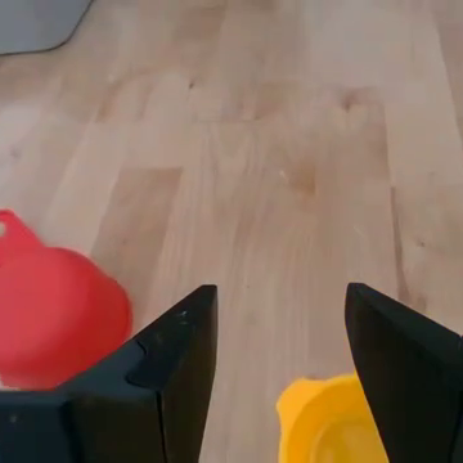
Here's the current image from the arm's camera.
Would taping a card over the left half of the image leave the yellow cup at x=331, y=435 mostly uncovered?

yes

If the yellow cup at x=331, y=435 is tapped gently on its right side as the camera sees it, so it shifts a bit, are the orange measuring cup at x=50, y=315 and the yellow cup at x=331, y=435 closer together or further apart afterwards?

closer together

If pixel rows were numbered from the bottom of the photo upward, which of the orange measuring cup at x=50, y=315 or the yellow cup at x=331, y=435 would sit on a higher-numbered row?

the orange measuring cup

